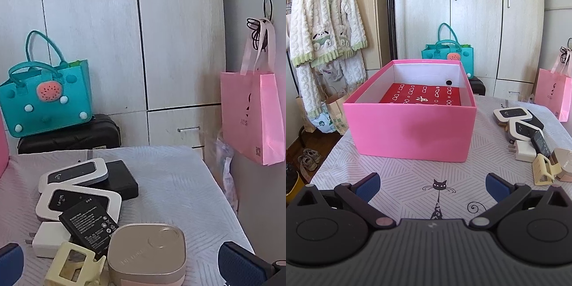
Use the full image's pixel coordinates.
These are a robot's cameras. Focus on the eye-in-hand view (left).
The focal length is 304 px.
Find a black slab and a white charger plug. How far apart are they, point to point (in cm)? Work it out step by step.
Black slab: at (122, 180), depth ≈ 40.8 cm
White charger plug: at (49, 239), depth ≈ 30.4 cm
Offset across the image ≈ 9.7 cm
Depth offset = 40.8 - 30.4 = 10.4 cm
Total distance = sqrt(offset across the image^2 + depth offset^2) = sqrt(9.7^2 + 10.4^2) = 14.2 cm
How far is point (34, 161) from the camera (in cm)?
51.4
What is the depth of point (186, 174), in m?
0.446
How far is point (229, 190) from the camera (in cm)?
123.9
